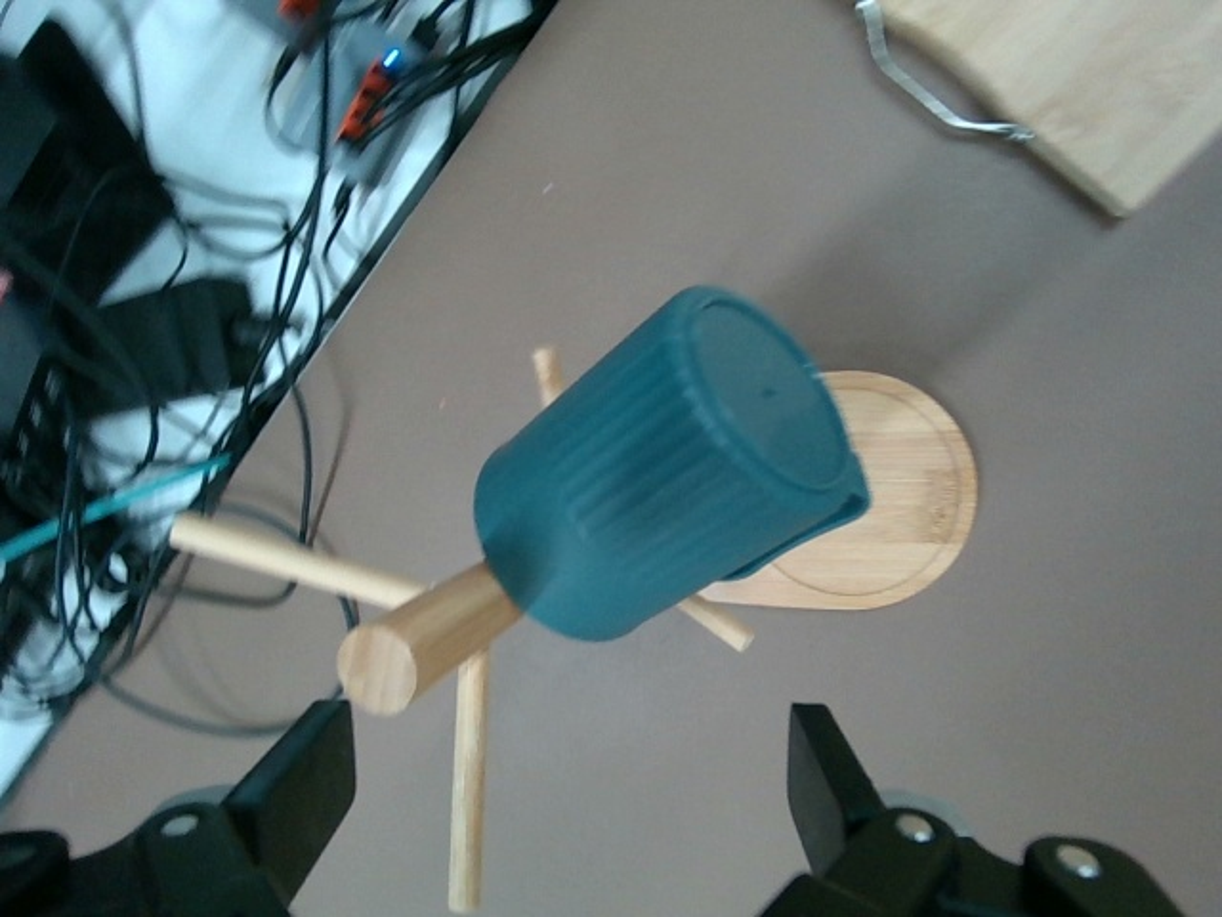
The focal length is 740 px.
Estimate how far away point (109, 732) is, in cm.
62.8
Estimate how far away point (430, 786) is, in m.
0.54
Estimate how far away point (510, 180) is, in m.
0.47
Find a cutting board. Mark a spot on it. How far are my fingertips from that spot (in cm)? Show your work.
Where the fingertips would meet: at (570, 746), depth ≈ 16.4 cm
Cutting board: at (875, 562), depth ≈ 42.2 cm
Ahead = object depth - fingertip depth = 42.2 - 16.4 = 25.8 cm
Right of the fingertips ≈ 15.8 cm
Down from the fingertips ≈ -0.8 cm
Straight-line distance = √(ahead² + right² + down²) = √(25.8² + 15.8² + (-0.8)²) = 30.3 cm
